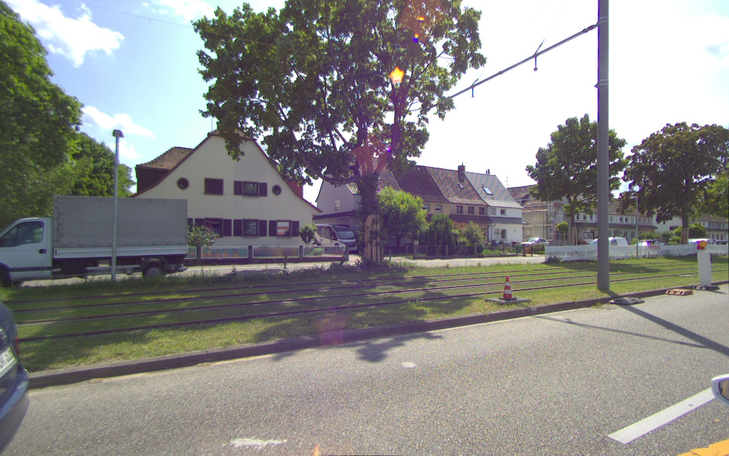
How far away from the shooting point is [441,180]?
46.8 m

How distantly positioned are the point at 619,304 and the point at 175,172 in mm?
26061

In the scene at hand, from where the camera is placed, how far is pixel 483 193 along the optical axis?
49.0 metres

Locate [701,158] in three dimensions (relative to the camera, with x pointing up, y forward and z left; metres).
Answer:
(6.00, 32.18, -28.75)

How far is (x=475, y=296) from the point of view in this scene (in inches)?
361

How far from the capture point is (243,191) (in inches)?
1107

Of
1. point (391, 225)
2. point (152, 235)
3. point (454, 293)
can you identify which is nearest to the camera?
point (454, 293)

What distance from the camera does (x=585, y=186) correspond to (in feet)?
80.9

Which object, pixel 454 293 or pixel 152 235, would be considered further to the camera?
pixel 152 235

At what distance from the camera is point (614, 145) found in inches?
966

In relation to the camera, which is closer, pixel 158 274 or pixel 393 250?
pixel 158 274

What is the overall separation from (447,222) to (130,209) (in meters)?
26.2

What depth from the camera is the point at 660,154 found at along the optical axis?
37.0 meters

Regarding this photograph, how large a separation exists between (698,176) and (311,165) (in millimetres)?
39468

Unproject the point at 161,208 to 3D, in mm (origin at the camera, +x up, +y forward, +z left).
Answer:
(753, 13039, 7168)

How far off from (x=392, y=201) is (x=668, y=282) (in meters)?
24.1

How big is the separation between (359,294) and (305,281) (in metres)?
3.24

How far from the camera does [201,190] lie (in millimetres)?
26450

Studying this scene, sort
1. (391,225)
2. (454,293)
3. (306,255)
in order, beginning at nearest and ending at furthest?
1. (454,293)
2. (306,255)
3. (391,225)

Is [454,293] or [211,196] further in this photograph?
[211,196]

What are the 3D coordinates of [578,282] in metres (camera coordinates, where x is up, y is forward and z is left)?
(-1.62, 12.11, -6.86)

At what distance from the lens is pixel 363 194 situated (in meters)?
17.9

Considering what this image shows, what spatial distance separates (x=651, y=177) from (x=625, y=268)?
22.3m
